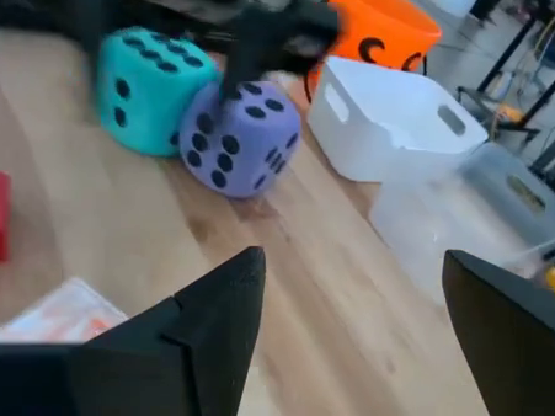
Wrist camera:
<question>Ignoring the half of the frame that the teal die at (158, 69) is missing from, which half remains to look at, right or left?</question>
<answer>left</answer>
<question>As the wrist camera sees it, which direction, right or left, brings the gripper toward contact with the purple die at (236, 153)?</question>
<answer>left</answer>
